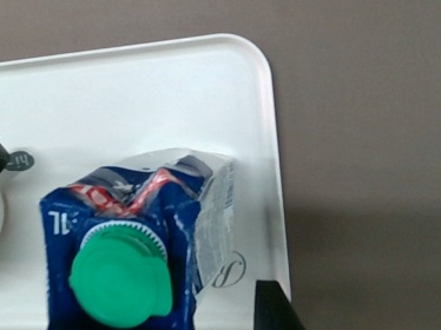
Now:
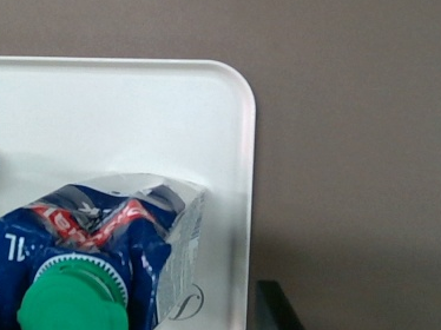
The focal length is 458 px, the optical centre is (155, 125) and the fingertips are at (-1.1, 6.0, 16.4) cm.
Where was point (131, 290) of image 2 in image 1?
[169, 247]
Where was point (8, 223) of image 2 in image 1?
[50, 202]
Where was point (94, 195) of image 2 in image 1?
[126, 173]
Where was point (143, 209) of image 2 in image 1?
[171, 175]
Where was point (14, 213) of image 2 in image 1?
[54, 193]
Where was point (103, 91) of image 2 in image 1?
[122, 78]
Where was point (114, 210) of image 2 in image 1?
[145, 181]
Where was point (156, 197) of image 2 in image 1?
[183, 166]
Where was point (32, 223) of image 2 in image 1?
[71, 199]
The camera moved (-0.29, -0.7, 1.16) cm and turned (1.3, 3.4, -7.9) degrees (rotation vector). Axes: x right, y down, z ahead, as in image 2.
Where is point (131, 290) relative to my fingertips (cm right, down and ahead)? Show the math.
In image 1: (169, 247)
Lens distortion: small
Without the rotation = (169, 247) rotated by (-1.3, -3.4, 7.9) degrees = (124, 257)
Disparity in y = 257 − 290 = -33 px
Pixels from centre = 257 − 125 = 132 px
Depth = (focal length × move down − pixels from centre × move ahead) / disparity = (458 × (-0.7) − 132 × 1.16) / (-33) = (-320.6 − 153.12) / (-33) = -473.72 / (-33) = 14.4 cm
Right of the camera = (x − centre x) × depth / focal length = (131 − 155) × 14.4 / 458 = -0.8 cm
Down from the camera = (y − centre y) × depth / focal length = (290 − 125) × 14.4 / 458 = 5.2 cm
Offset = (right, down, depth) − fingertips = (-0.8, 5.2, 14.4) − (-1.1, 6.0, 16.4) = (0.3, -0.8, -2.0) cm
Is that point where the fingertips would close? yes
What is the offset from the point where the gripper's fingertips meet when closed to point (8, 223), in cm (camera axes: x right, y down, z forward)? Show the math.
In image 1: (50, 202)
Lens distortion: small
Without the rotation = (50, 202) rotated by (-1.3, -3.4, 7.9) degrees = (10, 197)
Disparity in y = 197 − 223 = -26 px
Pixels from centre = 197 − 125 = 72 px
Depth = (focal length × move down − pixels from centre × move ahead) / disparity = (458 × (-0.7) − 72 × 1.16) / (-26) = (-320.6 − 83.52) / (-26) = -404.12 / (-26) = 15.5 cm
Right of the camera = (x − centre x) × depth / focal length = (8 − 155) × 15.5 / 458 = -5.0 cm
Down from the camera = (y − centre y) × depth / focal length = (223 − 125) × 15.5 / 458 = 3.3 cm
Offset = (right, down, depth) − fingertips = (-5.0, 3.3, 15.5) − (-1.1, 6.0, 16.4) = (-3.9, -2.7, -0.9) cm
Is that point where the fingertips would close? no
